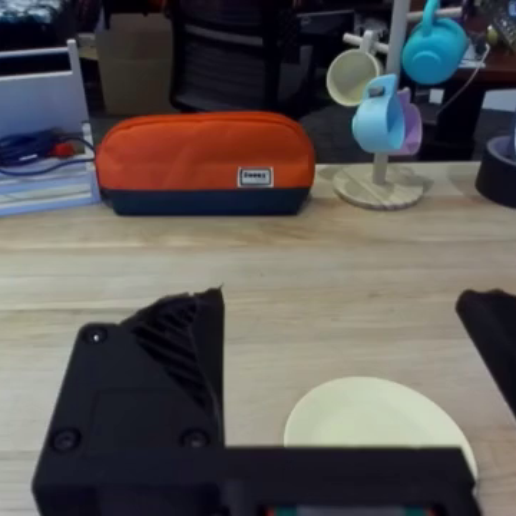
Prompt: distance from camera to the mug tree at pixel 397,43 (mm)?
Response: around 506mm

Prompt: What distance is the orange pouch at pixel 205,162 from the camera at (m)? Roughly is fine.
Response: around 0.54m

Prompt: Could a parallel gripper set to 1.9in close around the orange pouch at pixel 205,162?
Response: no

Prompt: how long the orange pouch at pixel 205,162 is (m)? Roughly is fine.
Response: around 0.23m

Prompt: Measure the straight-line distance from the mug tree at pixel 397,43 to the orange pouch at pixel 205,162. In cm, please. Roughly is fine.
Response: around 22cm

